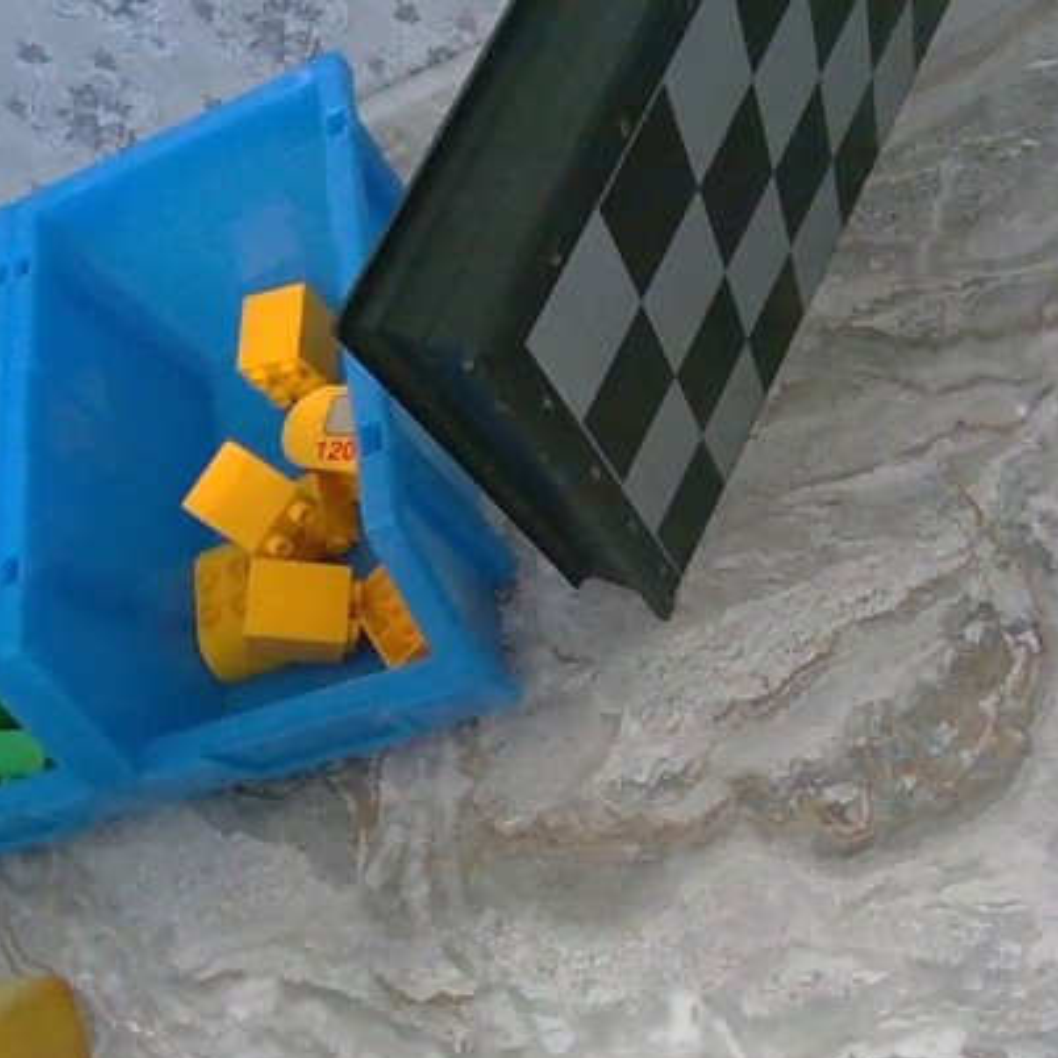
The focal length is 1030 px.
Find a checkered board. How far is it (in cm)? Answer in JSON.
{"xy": [627, 217], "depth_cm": 26.8}
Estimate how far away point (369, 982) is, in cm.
38.3
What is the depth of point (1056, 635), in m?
0.34
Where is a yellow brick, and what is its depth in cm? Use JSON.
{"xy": [301, 619], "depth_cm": 39.4}
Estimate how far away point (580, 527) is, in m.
0.32
